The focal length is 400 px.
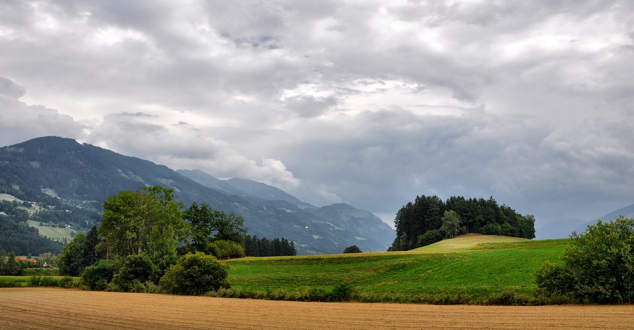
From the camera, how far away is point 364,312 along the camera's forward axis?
28.5m

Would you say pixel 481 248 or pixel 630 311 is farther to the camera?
pixel 481 248

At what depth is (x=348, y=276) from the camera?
51.4 meters

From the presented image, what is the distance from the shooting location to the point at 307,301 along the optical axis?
36471 millimetres

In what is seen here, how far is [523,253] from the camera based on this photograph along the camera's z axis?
55.7m

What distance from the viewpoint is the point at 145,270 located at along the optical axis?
5110 cm

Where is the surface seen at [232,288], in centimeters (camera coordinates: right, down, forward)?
(-901, 1319, 4334)

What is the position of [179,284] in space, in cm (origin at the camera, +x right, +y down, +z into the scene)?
(-1526, 1325, 4486)

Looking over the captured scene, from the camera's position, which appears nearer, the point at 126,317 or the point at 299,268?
the point at 126,317

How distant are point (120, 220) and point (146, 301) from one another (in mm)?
31004

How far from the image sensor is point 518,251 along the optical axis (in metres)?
59.5

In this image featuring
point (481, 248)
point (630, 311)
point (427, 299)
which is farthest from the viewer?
point (481, 248)

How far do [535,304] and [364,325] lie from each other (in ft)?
47.6

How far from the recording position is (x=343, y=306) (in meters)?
31.7

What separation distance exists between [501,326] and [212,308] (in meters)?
20.8

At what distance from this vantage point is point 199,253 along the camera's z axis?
44.9m

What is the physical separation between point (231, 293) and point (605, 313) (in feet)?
103

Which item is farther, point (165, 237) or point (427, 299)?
point (165, 237)

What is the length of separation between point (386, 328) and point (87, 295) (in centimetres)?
3648

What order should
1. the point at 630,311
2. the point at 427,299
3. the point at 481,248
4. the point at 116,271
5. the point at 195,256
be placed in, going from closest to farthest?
1. the point at 630,311
2. the point at 427,299
3. the point at 195,256
4. the point at 116,271
5. the point at 481,248

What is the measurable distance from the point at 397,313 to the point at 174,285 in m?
27.9

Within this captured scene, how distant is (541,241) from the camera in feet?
250

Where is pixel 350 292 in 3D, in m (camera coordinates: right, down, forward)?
(2.97, 11.42, 36.30)
